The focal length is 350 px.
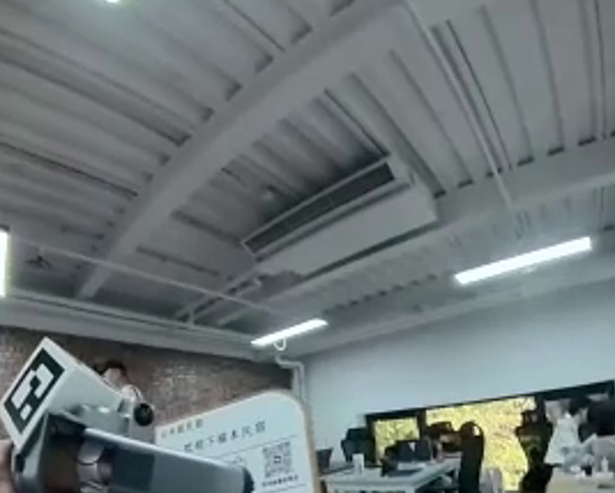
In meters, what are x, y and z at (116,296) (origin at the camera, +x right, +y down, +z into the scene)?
(-2.299, 0.478, 4.066)

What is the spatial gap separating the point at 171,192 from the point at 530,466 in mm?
4000

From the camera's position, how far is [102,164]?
7.900 feet

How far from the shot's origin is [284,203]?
9.646 ft

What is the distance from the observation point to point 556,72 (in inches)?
68.25

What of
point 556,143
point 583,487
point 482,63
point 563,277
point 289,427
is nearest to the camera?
point 289,427

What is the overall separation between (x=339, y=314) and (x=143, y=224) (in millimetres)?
3205

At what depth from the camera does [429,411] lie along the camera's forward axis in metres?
3.985

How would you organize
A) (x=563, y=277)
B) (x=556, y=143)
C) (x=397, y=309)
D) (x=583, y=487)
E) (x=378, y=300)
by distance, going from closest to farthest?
(x=583, y=487) → (x=556, y=143) → (x=563, y=277) → (x=397, y=309) → (x=378, y=300)

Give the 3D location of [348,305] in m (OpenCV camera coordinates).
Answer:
(0.585, 0.822, 4.964)

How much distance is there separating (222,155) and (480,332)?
346.4 cm

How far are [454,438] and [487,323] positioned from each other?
1.476 m

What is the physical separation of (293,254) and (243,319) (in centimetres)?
248.1

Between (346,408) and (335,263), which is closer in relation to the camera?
(335,263)

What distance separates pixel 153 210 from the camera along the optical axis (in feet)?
7.911

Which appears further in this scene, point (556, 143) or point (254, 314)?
point (254, 314)

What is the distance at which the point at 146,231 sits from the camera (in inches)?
102.63

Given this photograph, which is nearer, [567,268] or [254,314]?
[567,268]

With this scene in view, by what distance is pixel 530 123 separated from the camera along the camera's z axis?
2091 mm

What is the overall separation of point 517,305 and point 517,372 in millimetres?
803

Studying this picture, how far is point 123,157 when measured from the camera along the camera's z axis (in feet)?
7.824

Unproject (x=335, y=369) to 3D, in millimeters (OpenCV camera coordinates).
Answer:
(396, 1852, 5090)

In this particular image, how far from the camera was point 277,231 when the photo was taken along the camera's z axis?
2737 millimetres
